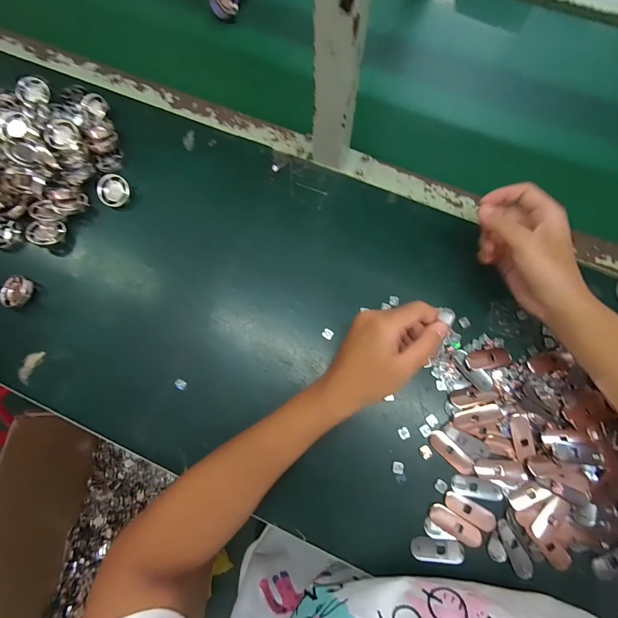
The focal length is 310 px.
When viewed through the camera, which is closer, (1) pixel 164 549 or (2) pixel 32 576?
(1) pixel 164 549

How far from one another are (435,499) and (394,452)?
0.187ft

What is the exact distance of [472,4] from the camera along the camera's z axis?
52.8 cm

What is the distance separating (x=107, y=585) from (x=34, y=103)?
574mm

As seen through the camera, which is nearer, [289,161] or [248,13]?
[289,161]

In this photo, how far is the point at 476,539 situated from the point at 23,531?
3.198 feet

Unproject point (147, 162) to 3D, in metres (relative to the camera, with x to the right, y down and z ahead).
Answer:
(-0.214, -0.196, 0.417)

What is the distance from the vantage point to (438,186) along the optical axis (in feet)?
1.331

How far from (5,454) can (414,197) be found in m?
0.962

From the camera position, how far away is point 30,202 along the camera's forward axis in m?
0.396

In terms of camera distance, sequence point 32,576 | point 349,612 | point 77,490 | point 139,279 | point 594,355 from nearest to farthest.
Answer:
1. point 349,612
2. point 594,355
3. point 139,279
4. point 32,576
5. point 77,490

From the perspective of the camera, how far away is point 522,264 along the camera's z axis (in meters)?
0.287

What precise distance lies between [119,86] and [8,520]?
3.004 ft

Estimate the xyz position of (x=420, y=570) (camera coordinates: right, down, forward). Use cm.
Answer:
(10.4, 24.4, 29.2)

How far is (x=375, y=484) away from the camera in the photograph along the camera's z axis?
0.318m

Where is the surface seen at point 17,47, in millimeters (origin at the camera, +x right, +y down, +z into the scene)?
(-454, -407, 487)

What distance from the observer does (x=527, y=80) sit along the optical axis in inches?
18.94

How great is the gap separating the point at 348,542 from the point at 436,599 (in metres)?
0.086

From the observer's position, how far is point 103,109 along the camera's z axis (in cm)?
43.4

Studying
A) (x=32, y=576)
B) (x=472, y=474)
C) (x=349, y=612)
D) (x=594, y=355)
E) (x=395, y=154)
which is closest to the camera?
(x=349, y=612)

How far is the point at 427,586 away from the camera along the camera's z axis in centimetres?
26.0

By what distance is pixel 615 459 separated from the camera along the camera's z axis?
0.315 meters

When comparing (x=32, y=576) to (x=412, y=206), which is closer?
(x=412, y=206)
